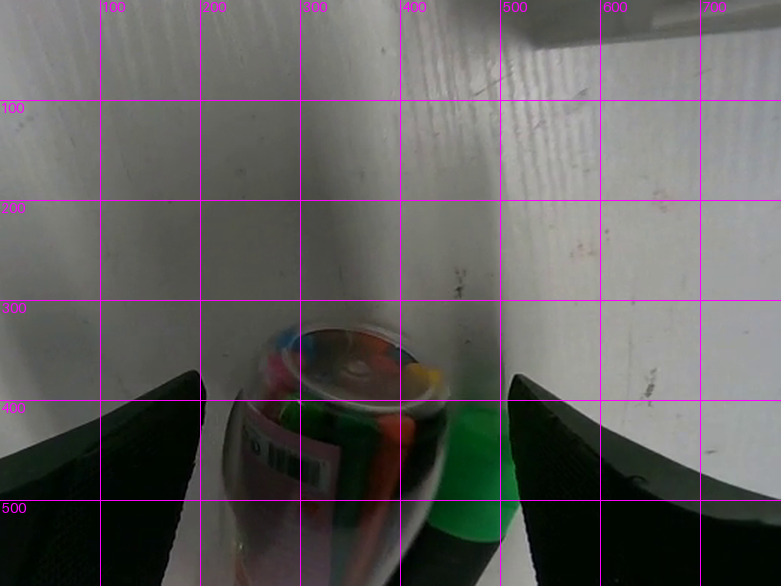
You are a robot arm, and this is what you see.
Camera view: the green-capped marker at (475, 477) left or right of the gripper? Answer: Right
